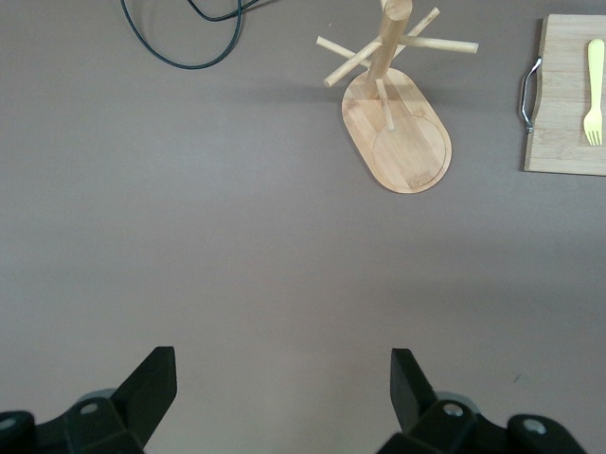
**Question:** Checking: how far is the cutting board located at column 567, row 142 from my camera right now? [centimeters]
**Answer:** 57.7 cm

**Question:** Next, the distance between the cutting board located at column 567, row 142 and the wooden peg rack located at column 398, row 131. [centimeters]
**Answer:** 26.6 cm

**Question:** How far is pixel column 420, row 354 from pixel column 301, row 433? [centimeters]
**Answer:** 26.8 cm

**Question:** What distance separates pixel column 52, row 330 from the camera? [centimeters]
**Answer:** 70.5 cm

**Question:** depth from camera for the wooden peg rack located at column 398, row 131
[centimeters]
**Answer:** 60.4 cm

**Question:** What depth does the camera see pixel column 478, row 49 at? [centimeters]
**Answer:** 59.1 cm

**Question:** Check which of pixel column 301, row 433 and pixel column 546, row 32 is farther from the camera.
**Answer:** pixel column 301, row 433

**Question:** Can you tell how far pixel column 356, row 210 is from the camera? [centimeters]
**Answer:** 63.2 cm

